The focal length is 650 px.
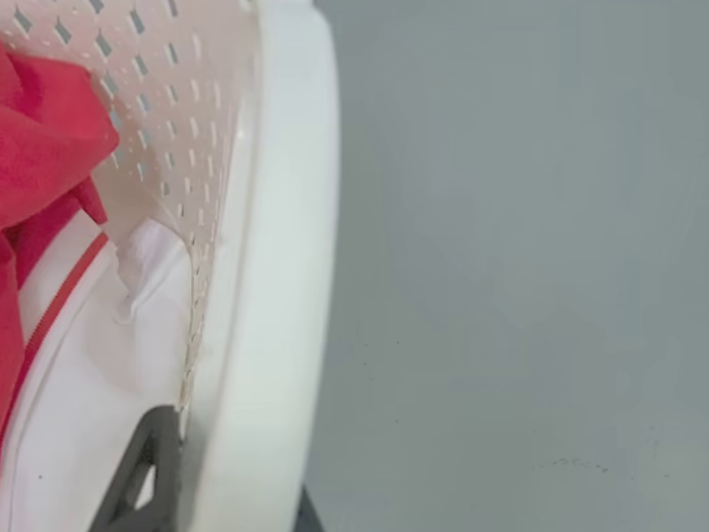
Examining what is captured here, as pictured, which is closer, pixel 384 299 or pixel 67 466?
pixel 67 466

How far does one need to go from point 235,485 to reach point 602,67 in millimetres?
246

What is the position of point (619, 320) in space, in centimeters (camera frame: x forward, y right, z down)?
(24.8, 8.7, 1.9)

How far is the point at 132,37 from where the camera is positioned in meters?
0.144

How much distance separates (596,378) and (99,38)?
19.0cm

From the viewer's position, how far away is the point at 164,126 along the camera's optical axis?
161mm

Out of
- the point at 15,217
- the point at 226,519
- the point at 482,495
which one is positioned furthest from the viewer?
the point at 482,495

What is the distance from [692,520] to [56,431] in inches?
7.97

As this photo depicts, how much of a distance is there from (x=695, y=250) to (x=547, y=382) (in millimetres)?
68

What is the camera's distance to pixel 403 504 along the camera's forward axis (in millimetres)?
227

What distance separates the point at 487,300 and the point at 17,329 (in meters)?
0.158

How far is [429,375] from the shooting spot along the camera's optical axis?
23.7cm

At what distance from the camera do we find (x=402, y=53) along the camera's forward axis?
0.261 meters

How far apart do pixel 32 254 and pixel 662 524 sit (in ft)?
0.699

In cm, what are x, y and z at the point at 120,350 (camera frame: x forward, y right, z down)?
(16.6, -6.1, 2.2)

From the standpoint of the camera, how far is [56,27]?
0.151m

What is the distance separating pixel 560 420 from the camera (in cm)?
23.9

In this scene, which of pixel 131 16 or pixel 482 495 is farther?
pixel 482 495

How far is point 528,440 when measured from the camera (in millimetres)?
237

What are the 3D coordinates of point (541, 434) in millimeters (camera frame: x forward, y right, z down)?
(237, 61, 57)

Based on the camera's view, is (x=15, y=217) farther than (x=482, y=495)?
No

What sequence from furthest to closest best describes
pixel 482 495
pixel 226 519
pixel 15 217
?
1. pixel 482 495
2. pixel 15 217
3. pixel 226 519

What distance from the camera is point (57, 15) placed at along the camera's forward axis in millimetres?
147
